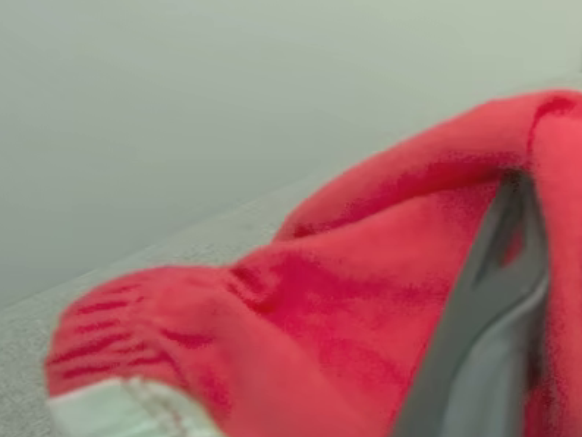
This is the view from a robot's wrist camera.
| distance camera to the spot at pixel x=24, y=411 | 384mm. |
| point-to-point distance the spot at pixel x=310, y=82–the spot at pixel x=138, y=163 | 188mm. |
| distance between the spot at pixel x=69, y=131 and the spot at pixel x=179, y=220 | 159mm. |
